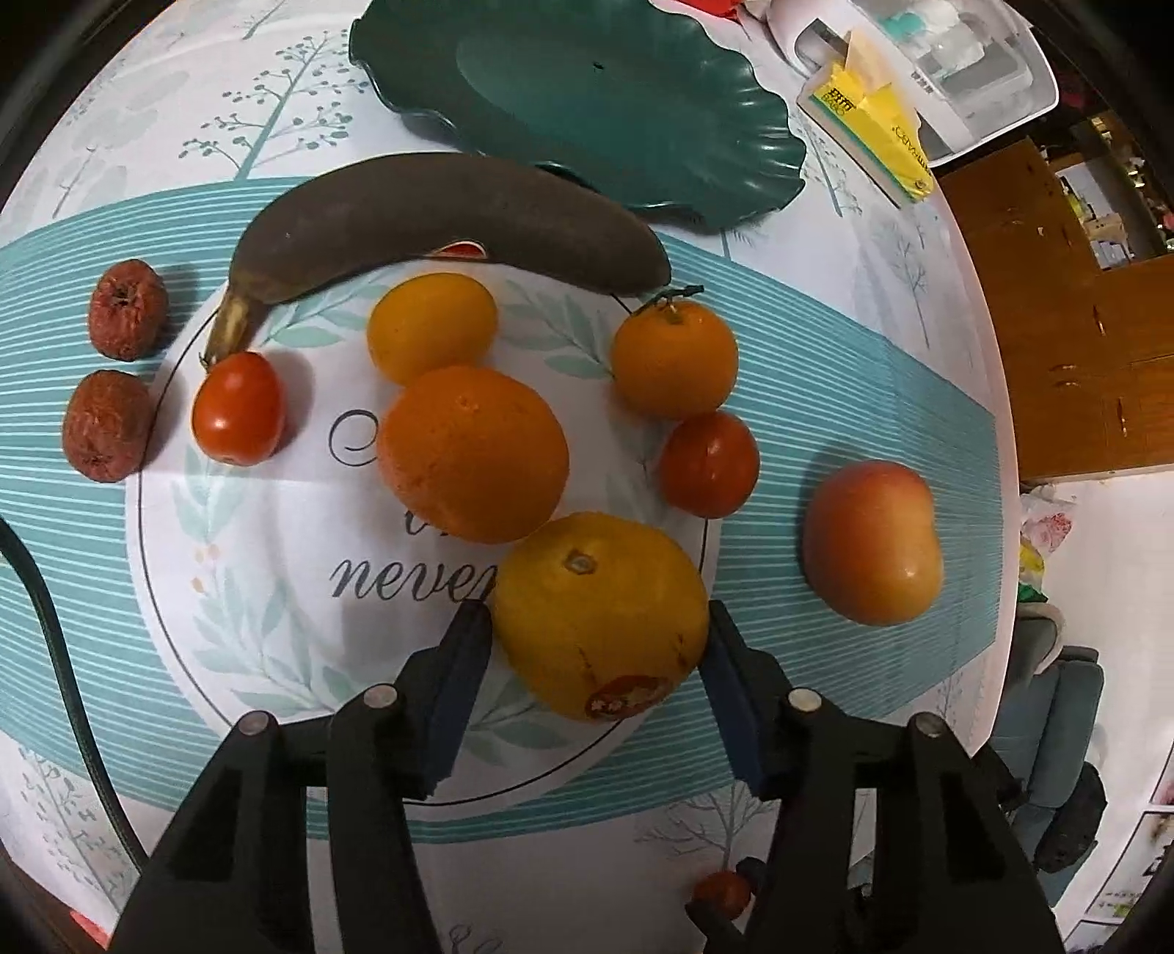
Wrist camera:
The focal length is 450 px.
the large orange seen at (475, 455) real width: 4.4 cm
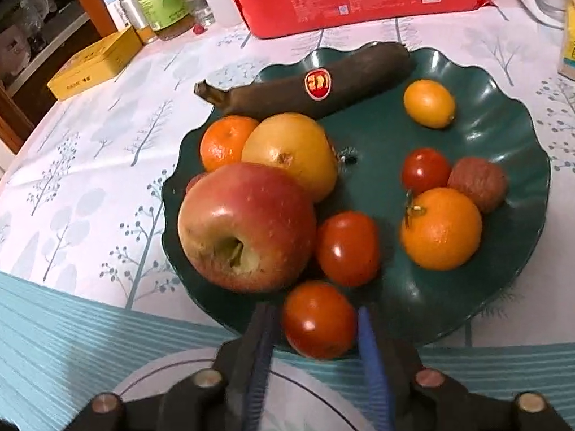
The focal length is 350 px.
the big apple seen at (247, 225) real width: 6.3 cm
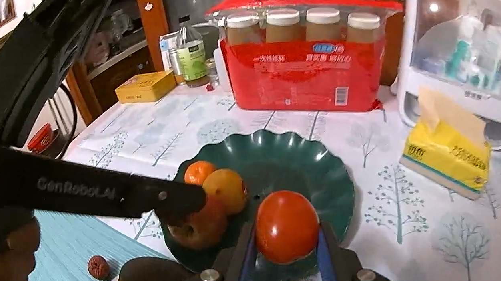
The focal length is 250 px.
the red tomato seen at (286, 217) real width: 2.9 cm
